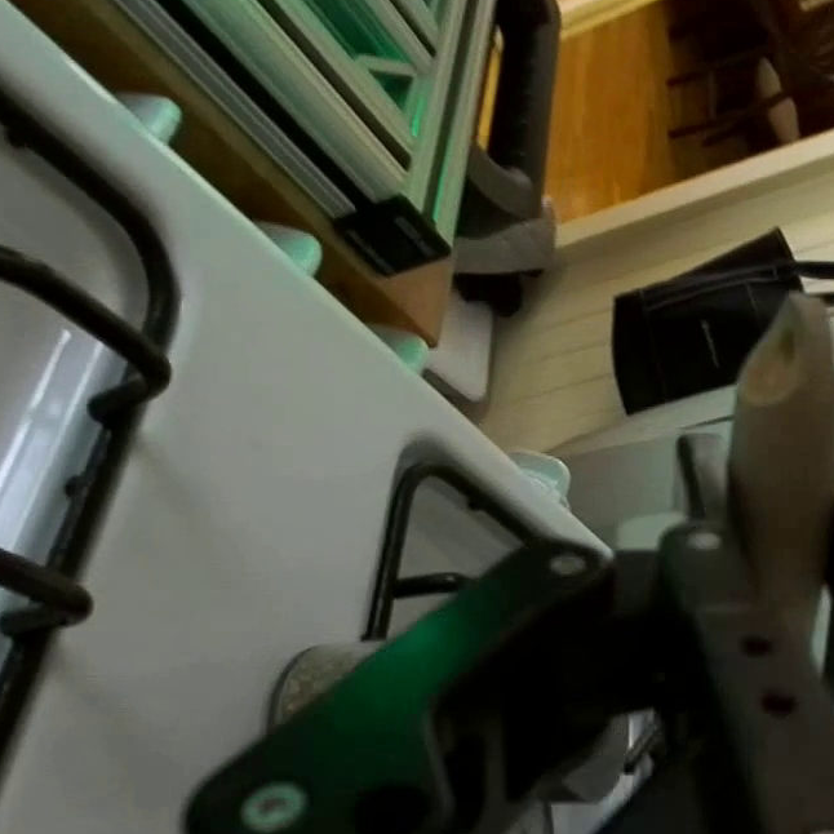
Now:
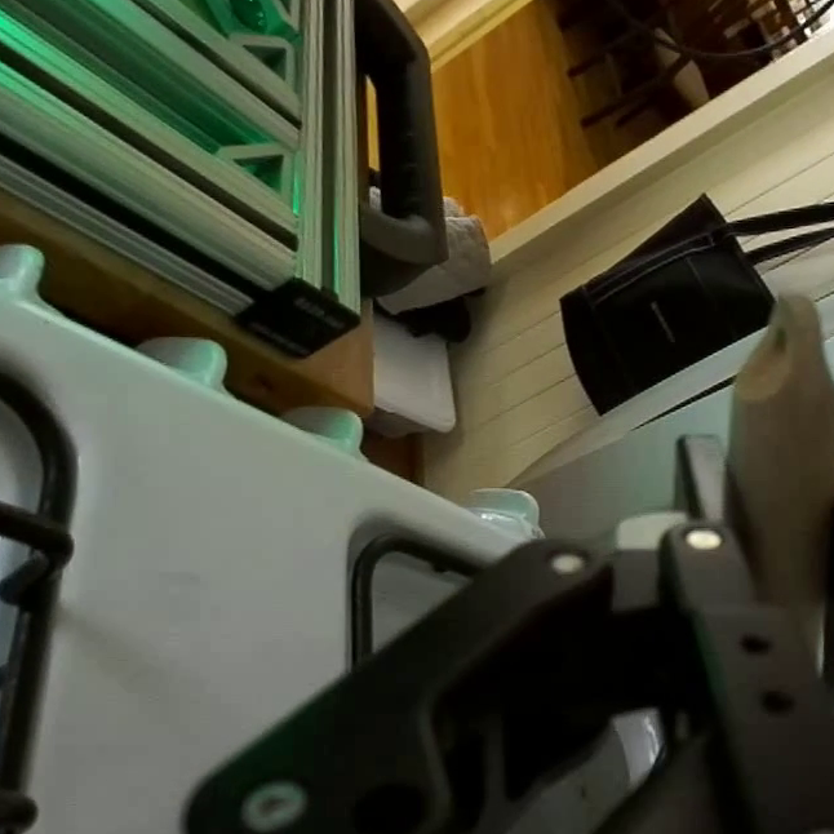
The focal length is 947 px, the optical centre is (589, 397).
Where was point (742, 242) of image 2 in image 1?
[806, 283]
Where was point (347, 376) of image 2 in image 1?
[422, 305]
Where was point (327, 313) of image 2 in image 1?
[421, 237]
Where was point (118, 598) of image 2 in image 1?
[188, 444]
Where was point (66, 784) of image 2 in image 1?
[109, 602]
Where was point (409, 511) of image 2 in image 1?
[459, 443]
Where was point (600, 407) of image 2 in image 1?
[631, 408]
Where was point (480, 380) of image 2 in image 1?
[519, 358]
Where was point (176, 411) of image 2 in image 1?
[275, 286]
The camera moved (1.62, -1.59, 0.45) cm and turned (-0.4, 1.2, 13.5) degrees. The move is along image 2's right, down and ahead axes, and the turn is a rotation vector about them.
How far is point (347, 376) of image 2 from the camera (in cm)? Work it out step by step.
In image 1: (422, 305)
Lens distortion: small
Without the rotation = (422, 305) rotated by (0.4, -1.2, -13.5) degrees = (384, 342)
Shift in x = 384 - 347 = 37 px
Pixels from centre = 384 - 589 = -205 px
Depth = (focal length · move right - pixels from centre · move ahead) / shift = (947 · 1.62 - (-205) · 0.45) / 37 = (1534.14 - (-92.25)) / 37 = 1626.39 / 37 = 44.0 cm
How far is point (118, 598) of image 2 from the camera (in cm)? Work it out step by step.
In image 1: (188, 444)
Lens distortion: small
Without the rotation = (188, 444) rotated by (0.4, -1.2, -13.5) degrees = (186, 533)
Shift in x = 186 - 118 = 68 px
Pixels from centre = 186 - 589 = -403 px
Depth = (focal length · move right - pixels from centre · move ahead) / shift = (947 · 1.62 - (-403) · 0.45) / 68 = (1534.14 - (-181.35)) / 68 = 1715.49 / 68 = 25.2 cm
